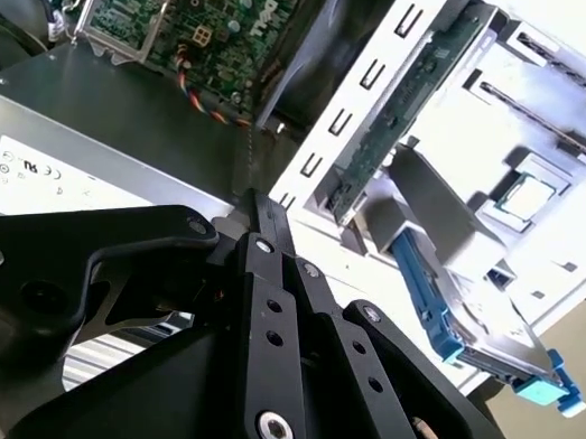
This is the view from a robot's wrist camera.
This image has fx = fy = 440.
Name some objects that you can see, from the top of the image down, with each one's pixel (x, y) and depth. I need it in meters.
- green motherboard: [436, 61], 0.281 m
- multicolored wire bundle: [182, 64], 0.314 m

